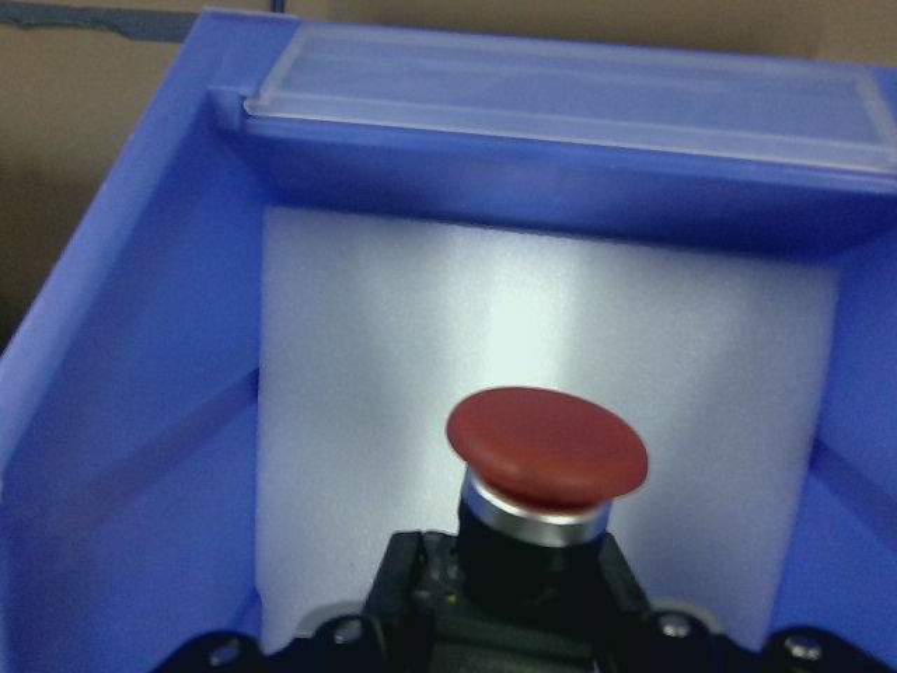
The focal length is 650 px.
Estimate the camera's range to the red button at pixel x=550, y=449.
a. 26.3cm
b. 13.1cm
b
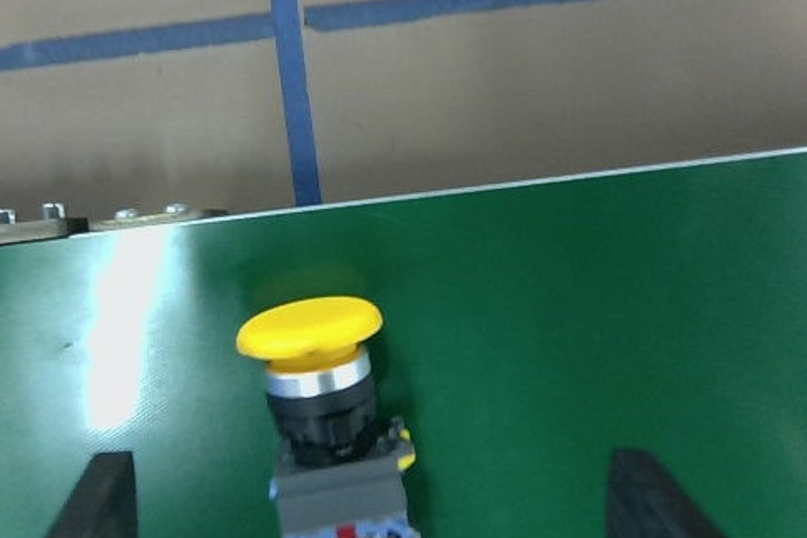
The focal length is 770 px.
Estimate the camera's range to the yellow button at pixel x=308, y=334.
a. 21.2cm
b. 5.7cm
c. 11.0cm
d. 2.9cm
a
